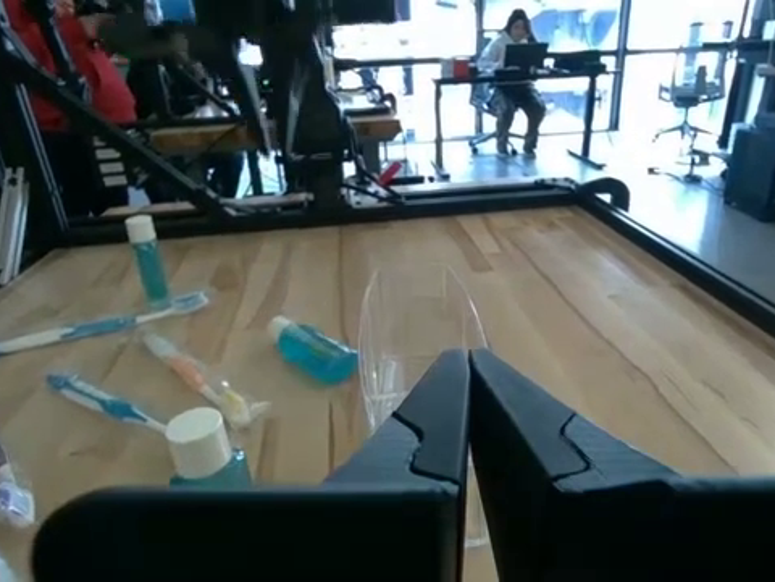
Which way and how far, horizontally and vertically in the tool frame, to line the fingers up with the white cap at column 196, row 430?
left: 10.3 centimetres, down: 7.3 centimetres
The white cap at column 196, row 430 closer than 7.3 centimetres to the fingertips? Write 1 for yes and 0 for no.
0
